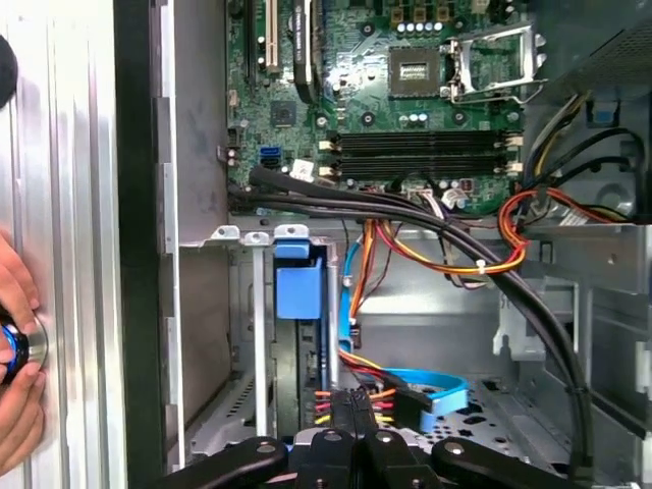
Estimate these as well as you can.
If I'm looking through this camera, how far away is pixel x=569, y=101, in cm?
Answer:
Pixel x=569, y=101 sits 31.3 centimeters from the camera.
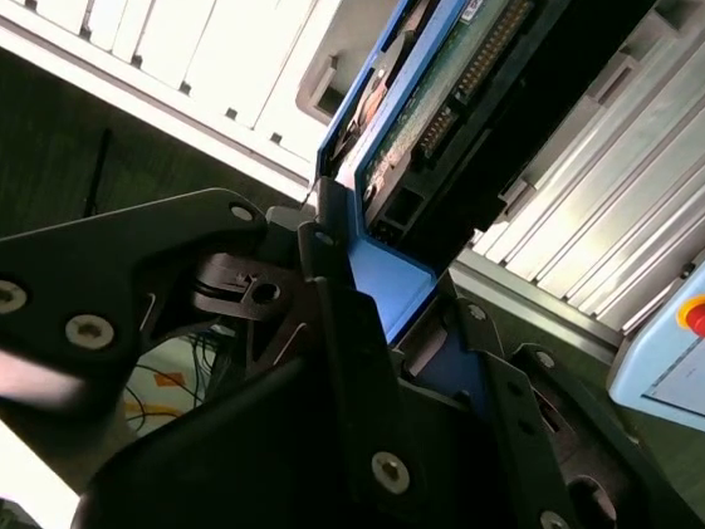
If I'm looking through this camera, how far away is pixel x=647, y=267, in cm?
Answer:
Pixel x=647, y=267 sits 47.5 centimeters from the camera.
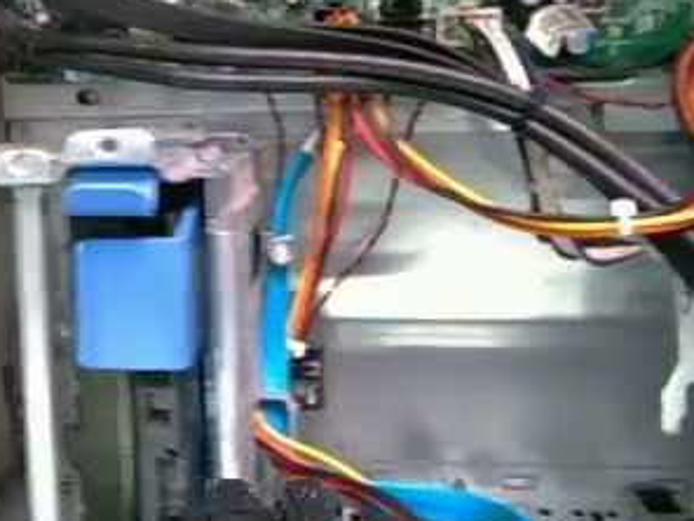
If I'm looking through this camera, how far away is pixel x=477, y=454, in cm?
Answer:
Pixel x=477, y=454 sits 35.1 centimeters from the camera.
